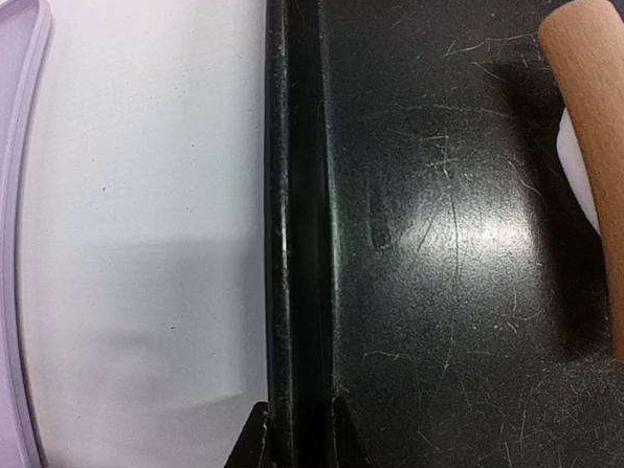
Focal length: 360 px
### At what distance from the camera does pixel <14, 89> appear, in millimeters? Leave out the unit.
121

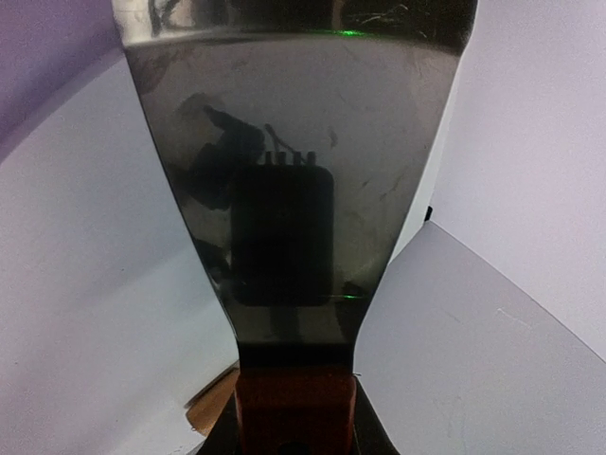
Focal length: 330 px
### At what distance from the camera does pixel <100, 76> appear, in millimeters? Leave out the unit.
65

